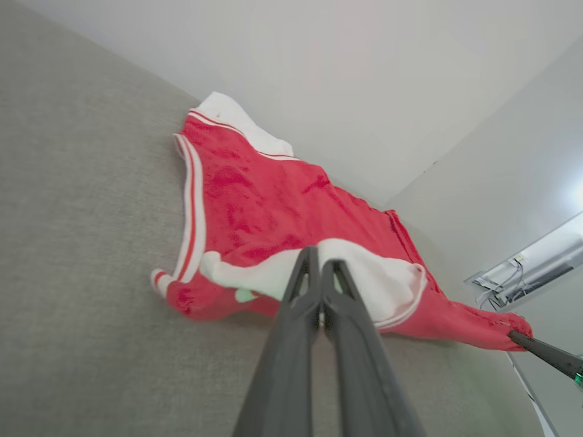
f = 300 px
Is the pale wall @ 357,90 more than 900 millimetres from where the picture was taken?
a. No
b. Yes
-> a. No
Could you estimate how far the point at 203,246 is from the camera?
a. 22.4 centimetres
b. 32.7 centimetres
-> a. 22.4 centimetres
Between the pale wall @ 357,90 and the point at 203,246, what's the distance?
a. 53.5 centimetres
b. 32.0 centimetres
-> a. 53.5 centimetres
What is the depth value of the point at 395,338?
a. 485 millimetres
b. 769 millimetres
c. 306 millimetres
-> c. 306 millimetres
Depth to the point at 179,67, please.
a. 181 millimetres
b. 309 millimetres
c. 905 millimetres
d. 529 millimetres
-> d. 529 millimetres
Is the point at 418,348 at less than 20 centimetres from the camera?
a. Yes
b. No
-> b. No
